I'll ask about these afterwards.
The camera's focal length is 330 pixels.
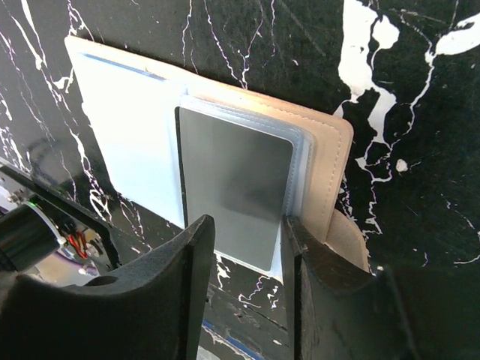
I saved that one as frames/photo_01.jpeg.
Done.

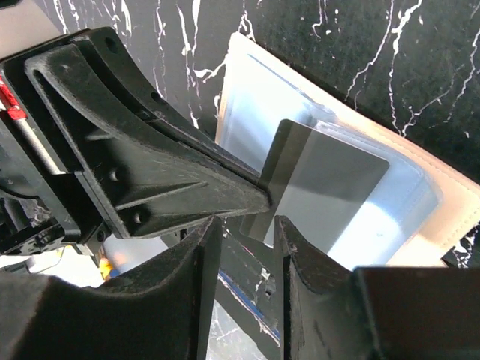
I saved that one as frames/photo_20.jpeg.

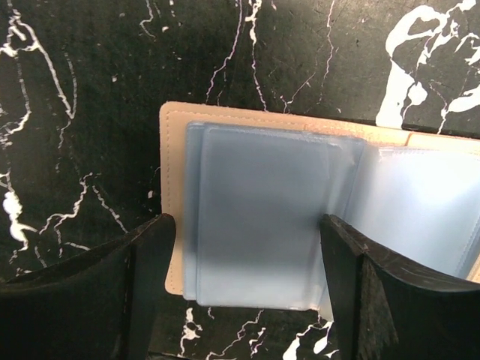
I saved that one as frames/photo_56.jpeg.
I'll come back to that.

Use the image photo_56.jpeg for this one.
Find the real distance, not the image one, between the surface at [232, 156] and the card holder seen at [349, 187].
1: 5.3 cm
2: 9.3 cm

1

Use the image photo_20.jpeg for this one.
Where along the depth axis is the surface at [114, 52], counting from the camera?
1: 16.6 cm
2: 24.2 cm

1

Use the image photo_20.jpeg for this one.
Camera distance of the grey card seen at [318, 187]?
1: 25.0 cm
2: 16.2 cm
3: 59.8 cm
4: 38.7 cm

2

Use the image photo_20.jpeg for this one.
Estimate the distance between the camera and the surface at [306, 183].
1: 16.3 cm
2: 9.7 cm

1

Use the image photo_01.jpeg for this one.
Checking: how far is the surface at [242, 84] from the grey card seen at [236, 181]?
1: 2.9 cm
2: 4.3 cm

2

